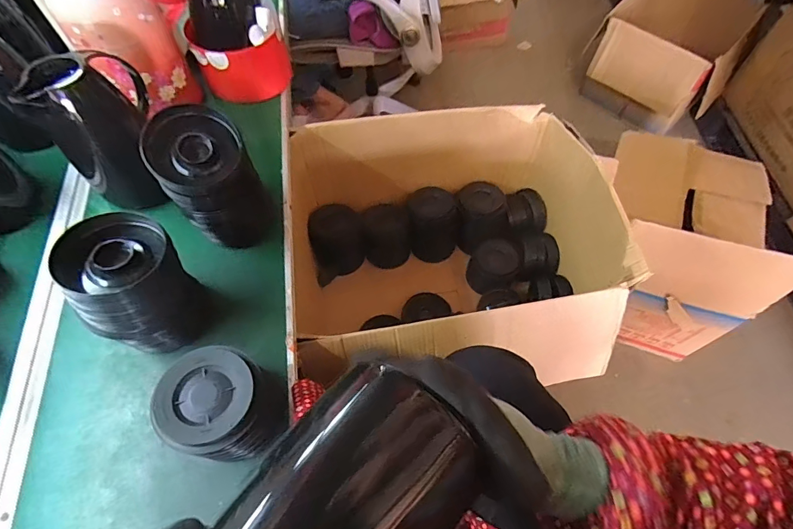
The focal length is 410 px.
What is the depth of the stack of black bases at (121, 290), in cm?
54.5
